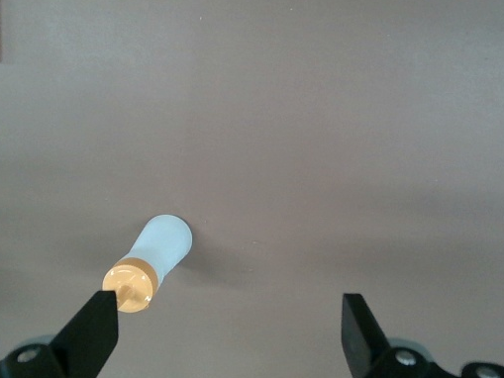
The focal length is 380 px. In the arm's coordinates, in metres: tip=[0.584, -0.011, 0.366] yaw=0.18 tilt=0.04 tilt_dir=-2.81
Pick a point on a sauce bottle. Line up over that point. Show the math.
Sauce bottle: pixel (151, 260)
Where the gripper would land: (258, 173)
Gap right in the picture ≈ -0.111 m
Gap up in the picture ≈ -0.074 m
Picture right, in the arm's axes = (cos(yaw), sin(yaw)) = (cos(0.18), sin(0.18)) = (0.984, 0.179)
Picture up, in the arm's axes = (-sin(yaw), cos(yaw)) = (-0.179, 0.984)
Move = gap right * picture right + gap up * picture up = -0.111 * (0.984, 0.179) + (-0.074) * (-0.179, 0.984) = (-0.096, -0.093) m
Goal = tip + move = (0.584, -0.011) + (-0.096, -0.093) = (0.488, -0.104) m
Distance to move = sqrt((-0.096)^2 + (-0.093)^2) = 0.134 m
Lined up already (within 0.02 m)? 0.134 >= 0.02, so no
